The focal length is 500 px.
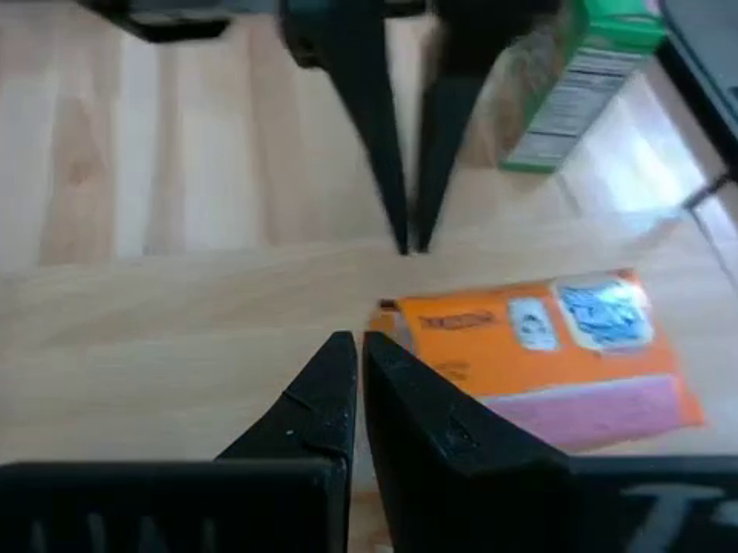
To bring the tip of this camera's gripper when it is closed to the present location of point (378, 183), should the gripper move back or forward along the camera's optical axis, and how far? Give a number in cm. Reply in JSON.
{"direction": "forward", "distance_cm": 4.6}

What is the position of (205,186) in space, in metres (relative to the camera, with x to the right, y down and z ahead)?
(-0.109, -0.060, 0.323)

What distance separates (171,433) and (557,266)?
216mm

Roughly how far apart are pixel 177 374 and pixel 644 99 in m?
0.42

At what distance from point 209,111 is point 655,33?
0.28 metres

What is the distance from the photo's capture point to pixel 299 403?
72mm

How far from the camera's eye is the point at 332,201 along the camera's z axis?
334 mm

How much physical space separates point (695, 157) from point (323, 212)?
0.30 metres

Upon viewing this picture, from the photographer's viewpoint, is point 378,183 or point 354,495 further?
point 354,495

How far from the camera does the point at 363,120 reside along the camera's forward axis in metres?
0.15

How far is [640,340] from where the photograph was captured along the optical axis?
0.417ft

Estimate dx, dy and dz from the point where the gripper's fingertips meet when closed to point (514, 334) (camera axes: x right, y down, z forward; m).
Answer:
(0.034, -0.004, 0.012)

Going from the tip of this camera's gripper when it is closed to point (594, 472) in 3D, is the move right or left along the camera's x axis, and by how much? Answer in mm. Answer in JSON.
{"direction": "right", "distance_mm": 16}

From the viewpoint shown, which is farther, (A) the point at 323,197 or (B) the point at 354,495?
(A) the point at 323,197

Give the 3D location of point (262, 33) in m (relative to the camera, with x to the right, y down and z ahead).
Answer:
(-0.088, -0.199, 0.399)

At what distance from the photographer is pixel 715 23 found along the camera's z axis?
6.720ft

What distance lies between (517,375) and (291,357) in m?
0.14

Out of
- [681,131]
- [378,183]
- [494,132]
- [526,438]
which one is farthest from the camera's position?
[681,131]

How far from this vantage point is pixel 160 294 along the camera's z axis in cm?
23.8

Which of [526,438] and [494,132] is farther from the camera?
[494,132]

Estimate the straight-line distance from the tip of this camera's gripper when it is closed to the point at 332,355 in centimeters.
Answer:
2.0

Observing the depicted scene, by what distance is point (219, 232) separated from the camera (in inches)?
12.18

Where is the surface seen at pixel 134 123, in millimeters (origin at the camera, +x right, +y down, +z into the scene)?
(-165, -108, 337)

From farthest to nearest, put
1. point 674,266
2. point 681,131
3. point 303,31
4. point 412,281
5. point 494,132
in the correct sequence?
point 681,131 > point 494,132 > point 674,266 > point 412,281 > point 303,31

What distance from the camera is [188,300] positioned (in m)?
0.24

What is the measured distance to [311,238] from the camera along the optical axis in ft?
1.04

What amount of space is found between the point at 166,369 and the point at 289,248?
0.09 meters
